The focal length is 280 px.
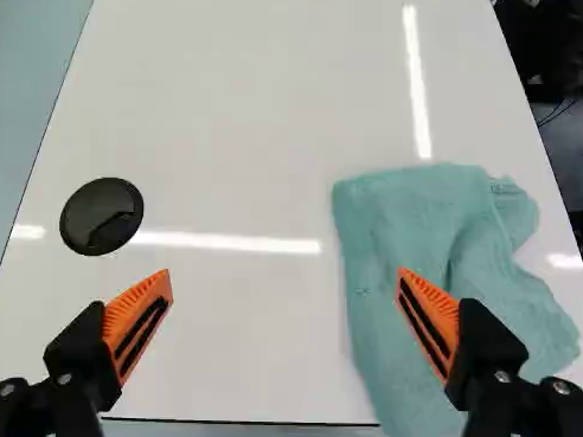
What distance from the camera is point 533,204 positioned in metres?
0.29

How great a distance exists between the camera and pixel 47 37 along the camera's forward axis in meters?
1.35

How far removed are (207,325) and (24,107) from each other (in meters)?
1.61

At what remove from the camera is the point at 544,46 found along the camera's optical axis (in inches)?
45.76

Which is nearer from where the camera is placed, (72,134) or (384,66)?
(72,134)

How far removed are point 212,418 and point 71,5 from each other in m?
2.11

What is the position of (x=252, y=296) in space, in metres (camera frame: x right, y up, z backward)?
(-0.038, -0.077, -0.278)

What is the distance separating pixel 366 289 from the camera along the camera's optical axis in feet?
0.88

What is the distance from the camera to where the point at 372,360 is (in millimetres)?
250

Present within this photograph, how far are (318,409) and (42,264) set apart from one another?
0.31 meters

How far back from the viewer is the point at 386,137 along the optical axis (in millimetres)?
342

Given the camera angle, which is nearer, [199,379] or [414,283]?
[414,283]

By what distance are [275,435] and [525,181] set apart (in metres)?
0.93

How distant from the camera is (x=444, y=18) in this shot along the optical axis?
1.347 feet

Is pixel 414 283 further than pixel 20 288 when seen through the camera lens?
No

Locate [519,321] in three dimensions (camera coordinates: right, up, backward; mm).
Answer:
(196, -89, -250)

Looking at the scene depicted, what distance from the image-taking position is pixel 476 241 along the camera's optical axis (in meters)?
0.28
